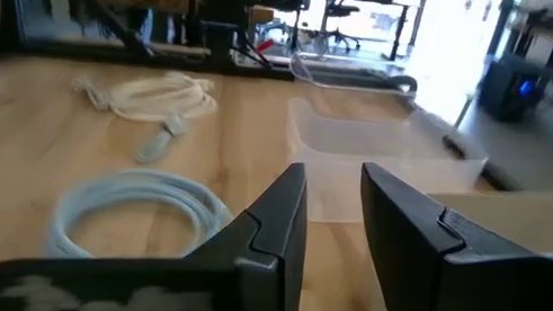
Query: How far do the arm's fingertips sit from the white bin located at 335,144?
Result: roughly 37.7 cm
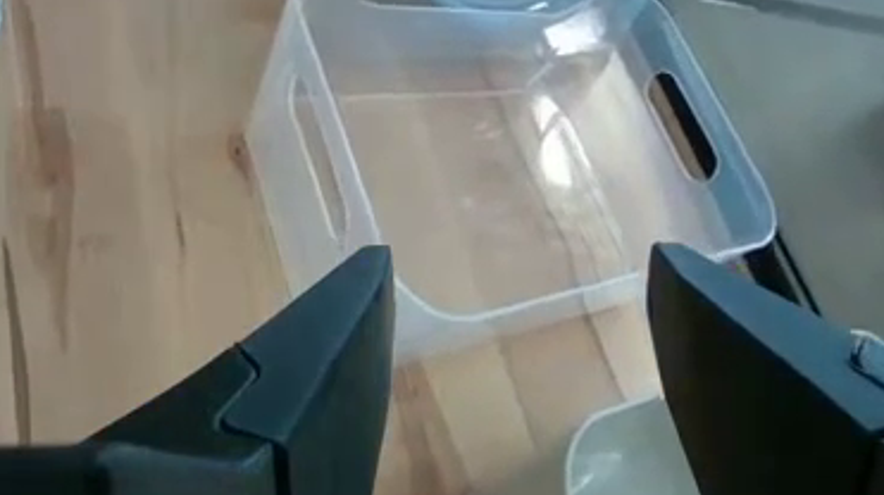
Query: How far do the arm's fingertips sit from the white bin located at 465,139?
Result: roughly 26.7 cm
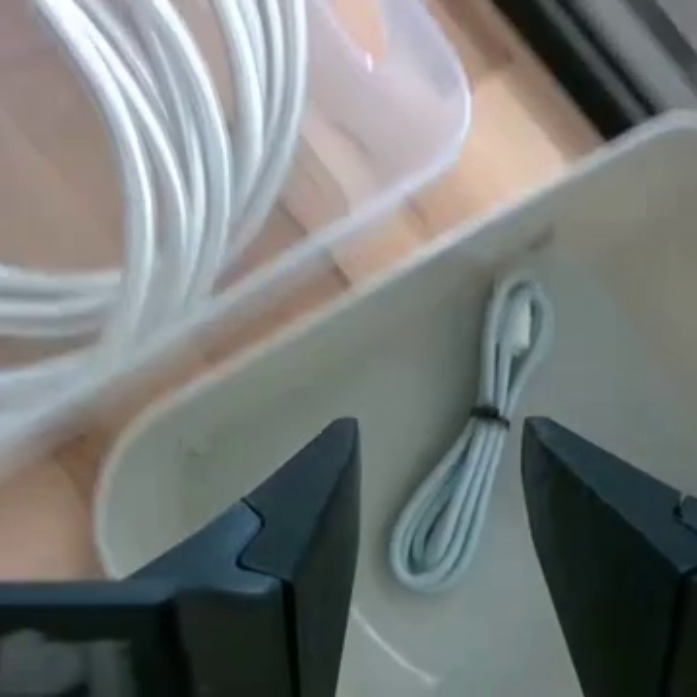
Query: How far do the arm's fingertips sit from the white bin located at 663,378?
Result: roughly 15.0 cm
